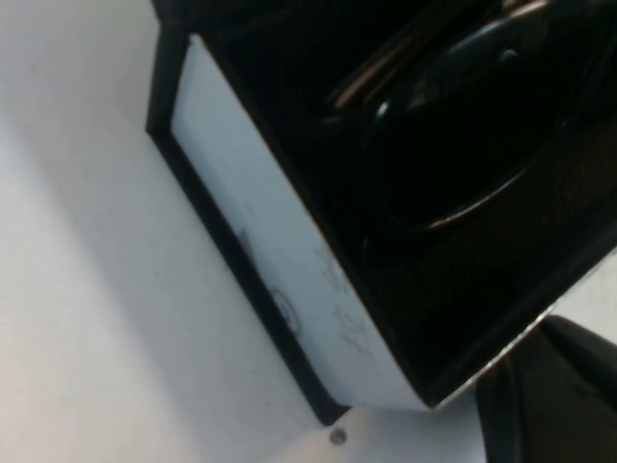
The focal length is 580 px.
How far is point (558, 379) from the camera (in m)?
0.087
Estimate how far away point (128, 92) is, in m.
0.111
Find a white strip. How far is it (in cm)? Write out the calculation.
Location: (271, 251)
Edge pixels: (181, 76), (380, 406)
Span in pixels = sqrt((380 - 181)^2 + (406 - 76)^2) = 385 px
Actual span: about 6.1 cm
Depth = focal length * actual span / span in pixels = 580 * 6.1 / 385 = 9.2 cm
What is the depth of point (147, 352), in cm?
10.2
